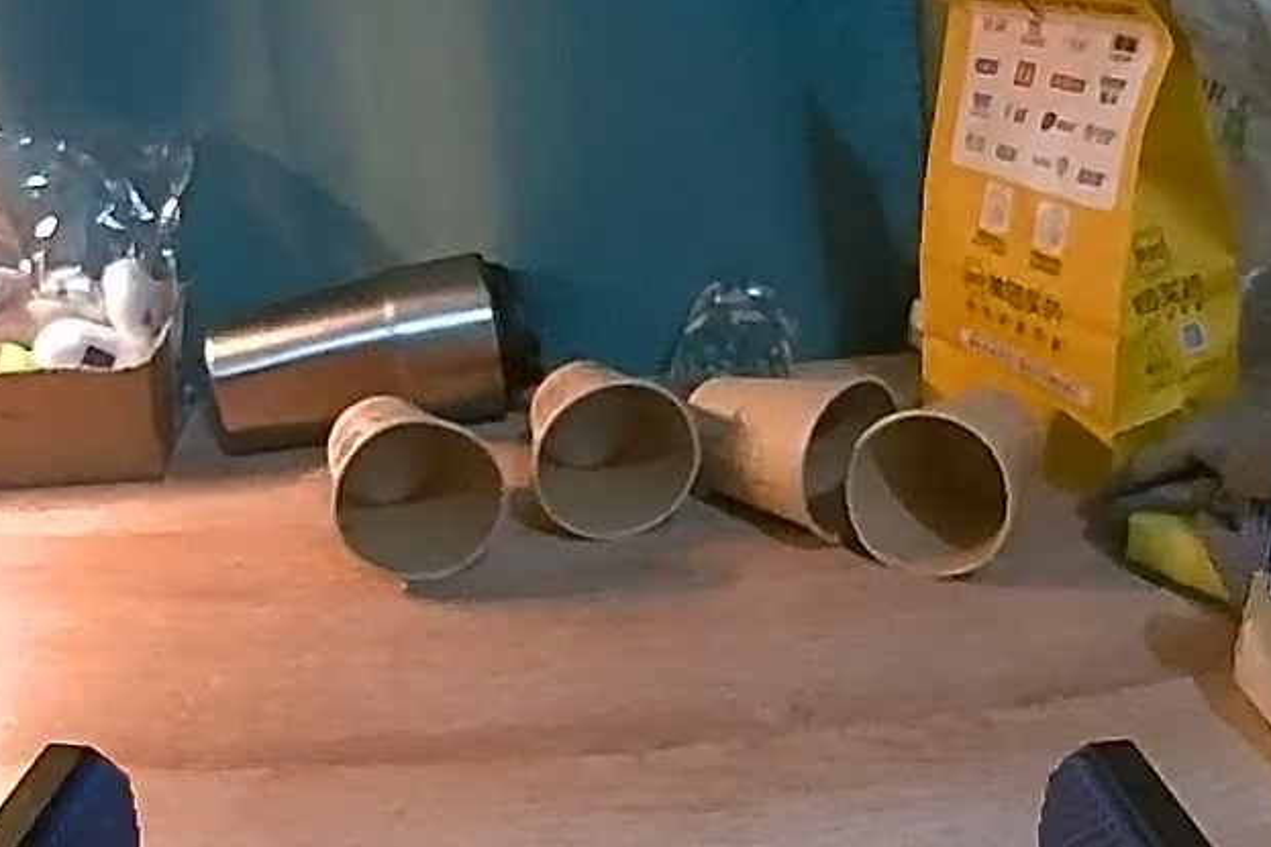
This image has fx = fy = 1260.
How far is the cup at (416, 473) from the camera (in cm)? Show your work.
Physical span ≈ 7.0 cm
Endpoints: (372, 563), (443, 421)
Span in pixels = √((443 - 372)² + (563 - 421)²) = 159 px
Depth = focal length × physical span / span in pixels = 1260 × 7.0 / 159 = 55.5 cm
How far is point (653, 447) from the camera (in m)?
0.568
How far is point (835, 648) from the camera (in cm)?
48.3
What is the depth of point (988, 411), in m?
0.501
